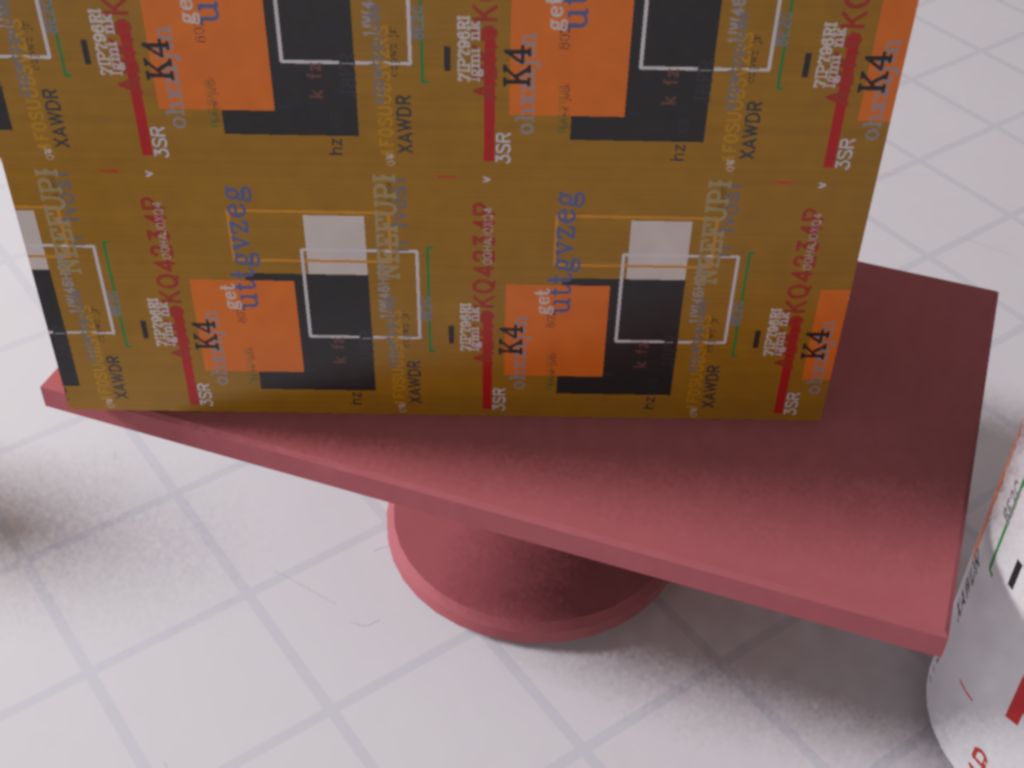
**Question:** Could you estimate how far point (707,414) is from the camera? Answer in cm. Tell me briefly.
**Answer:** It's 30.4cm away.

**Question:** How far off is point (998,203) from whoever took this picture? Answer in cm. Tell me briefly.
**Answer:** About 49.5cm.

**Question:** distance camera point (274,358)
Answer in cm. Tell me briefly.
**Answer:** 29.4cm or so.

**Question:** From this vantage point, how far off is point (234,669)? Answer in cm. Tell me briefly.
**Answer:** That's 33.8cm.

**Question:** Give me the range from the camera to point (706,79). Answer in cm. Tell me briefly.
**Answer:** Roughly 24.8cm.

